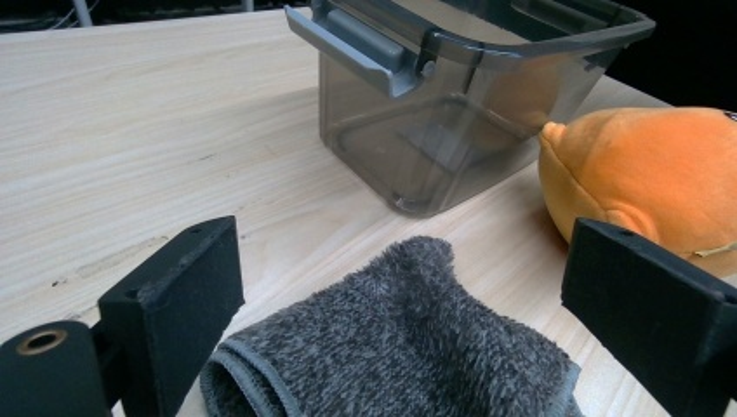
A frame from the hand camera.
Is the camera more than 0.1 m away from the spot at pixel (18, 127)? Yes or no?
Yes.
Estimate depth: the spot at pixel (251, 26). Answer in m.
0.464 m.
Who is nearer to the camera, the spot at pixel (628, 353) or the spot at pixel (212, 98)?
The spot at pixel (628, 353).
